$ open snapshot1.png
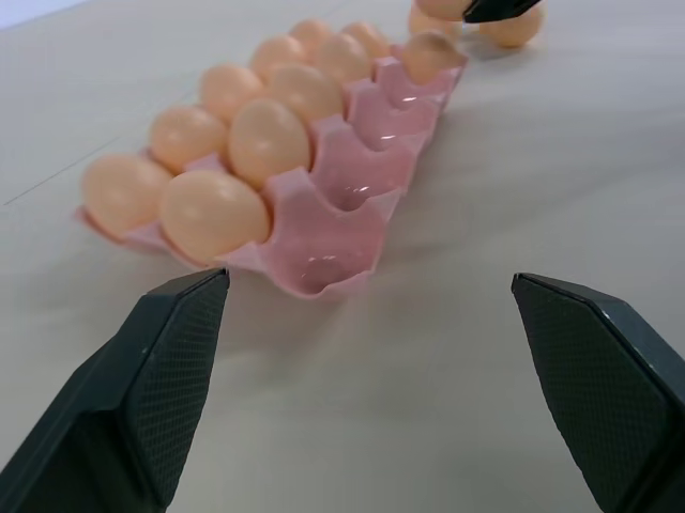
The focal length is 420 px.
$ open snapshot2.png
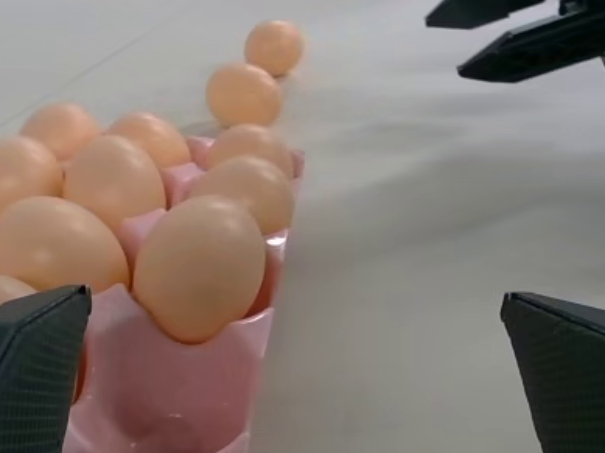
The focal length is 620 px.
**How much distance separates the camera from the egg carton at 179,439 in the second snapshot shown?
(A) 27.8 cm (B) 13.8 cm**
(B) 13.8 cm

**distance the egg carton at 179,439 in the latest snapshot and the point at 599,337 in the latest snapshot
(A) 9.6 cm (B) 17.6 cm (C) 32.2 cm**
(A) 9.6 cm

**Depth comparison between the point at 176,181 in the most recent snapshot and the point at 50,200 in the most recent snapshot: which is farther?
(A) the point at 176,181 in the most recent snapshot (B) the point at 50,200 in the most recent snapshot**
(A) the point at 176,181 in the most recent snapshot

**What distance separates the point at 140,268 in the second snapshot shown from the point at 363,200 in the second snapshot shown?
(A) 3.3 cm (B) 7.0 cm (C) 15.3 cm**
(C) 15.3 cm

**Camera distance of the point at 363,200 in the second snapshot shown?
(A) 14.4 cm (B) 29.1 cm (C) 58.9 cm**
(B) 29.1 cm

